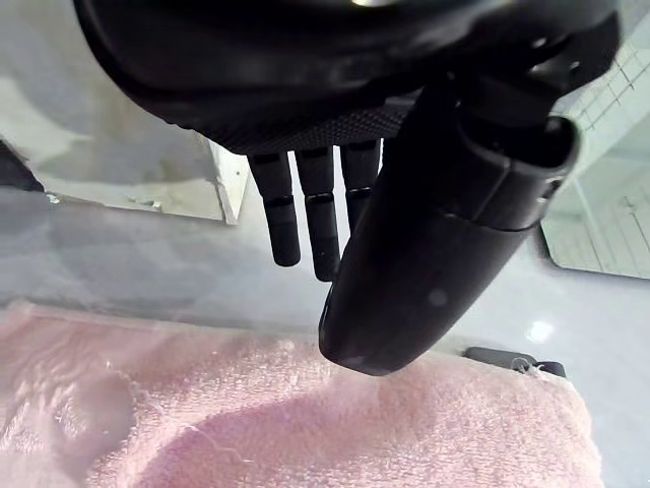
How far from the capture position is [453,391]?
0.187 m

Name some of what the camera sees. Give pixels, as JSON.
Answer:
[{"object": "towel", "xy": [305, 427]}]

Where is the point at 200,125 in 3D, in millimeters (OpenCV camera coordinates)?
(-31, -29, 68)

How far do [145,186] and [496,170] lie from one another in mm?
266

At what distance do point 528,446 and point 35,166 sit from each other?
39.7 centimetres

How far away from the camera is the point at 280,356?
0.189 meters

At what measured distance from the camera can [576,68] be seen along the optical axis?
4.5 centimetres

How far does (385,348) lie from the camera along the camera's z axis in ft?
0.240

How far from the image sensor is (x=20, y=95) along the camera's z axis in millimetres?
190

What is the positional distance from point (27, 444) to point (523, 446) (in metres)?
0.271

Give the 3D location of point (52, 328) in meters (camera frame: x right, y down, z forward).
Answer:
(-0.191, 0.048, 0.204)

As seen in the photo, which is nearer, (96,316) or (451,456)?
(451,456)

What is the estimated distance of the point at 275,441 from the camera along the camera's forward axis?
16.7 cm

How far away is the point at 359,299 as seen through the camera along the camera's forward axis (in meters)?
0.070

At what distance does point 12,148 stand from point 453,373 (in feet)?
1.179

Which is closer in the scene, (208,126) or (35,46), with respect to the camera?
(208,126)

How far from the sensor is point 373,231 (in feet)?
0.204

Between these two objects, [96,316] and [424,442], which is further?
[96,316]
